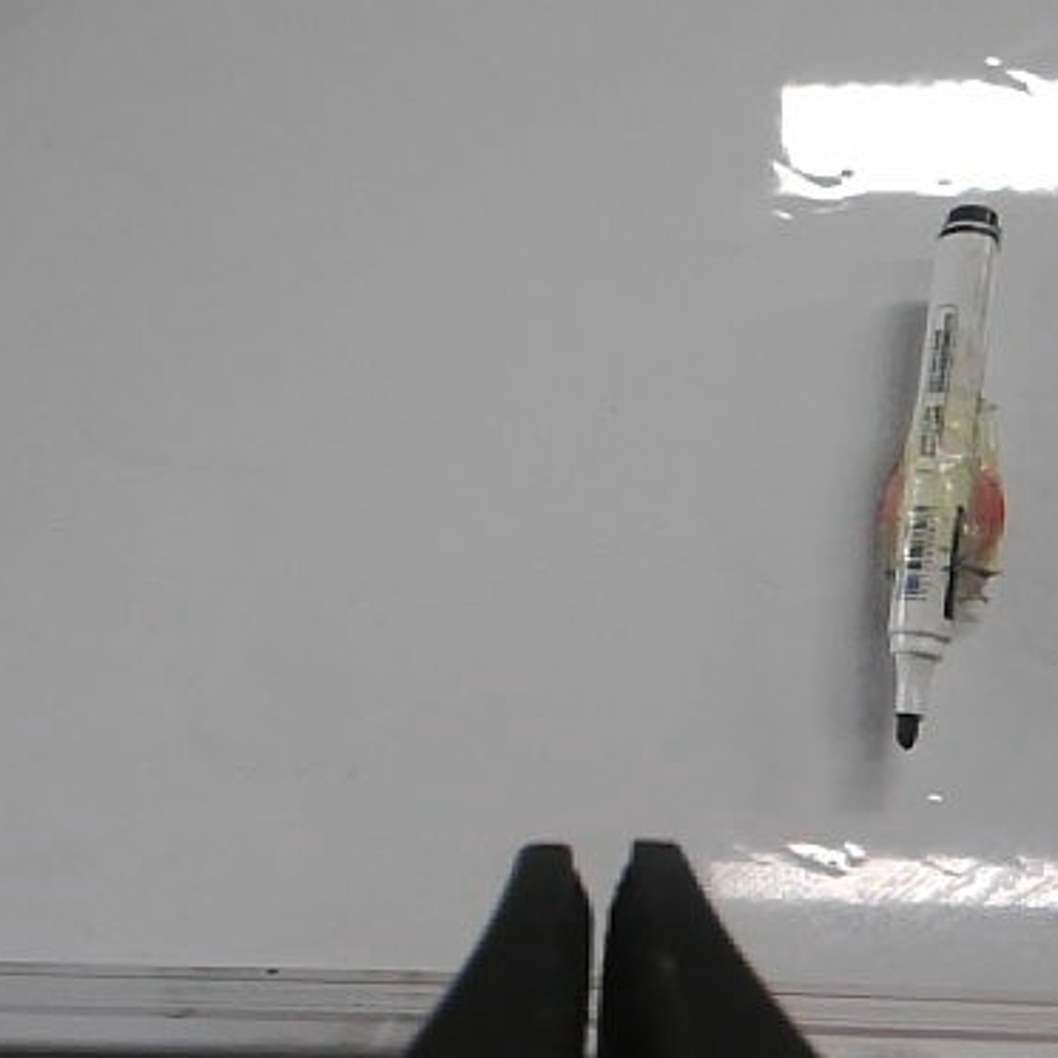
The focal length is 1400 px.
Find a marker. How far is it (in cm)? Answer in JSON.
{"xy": [948, 510], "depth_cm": 33.6}
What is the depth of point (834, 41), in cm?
39.9
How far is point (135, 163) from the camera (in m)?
0.391
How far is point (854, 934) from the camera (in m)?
0.333
